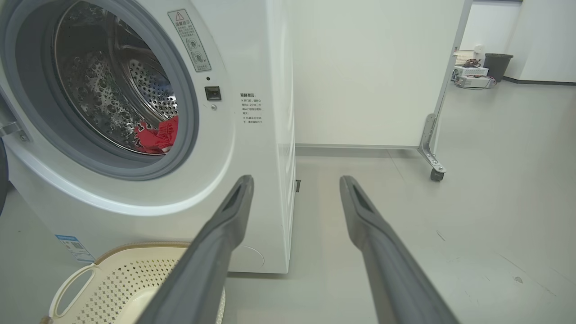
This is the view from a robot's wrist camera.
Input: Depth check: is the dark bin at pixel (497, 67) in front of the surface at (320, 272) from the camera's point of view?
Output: No
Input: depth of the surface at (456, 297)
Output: 49.4 centimeters
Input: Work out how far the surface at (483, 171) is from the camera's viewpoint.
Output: 92.0 centimeters
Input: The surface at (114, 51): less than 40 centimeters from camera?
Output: No
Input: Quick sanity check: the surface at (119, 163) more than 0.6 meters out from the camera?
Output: No
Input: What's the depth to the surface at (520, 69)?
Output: 209.0 centimeters
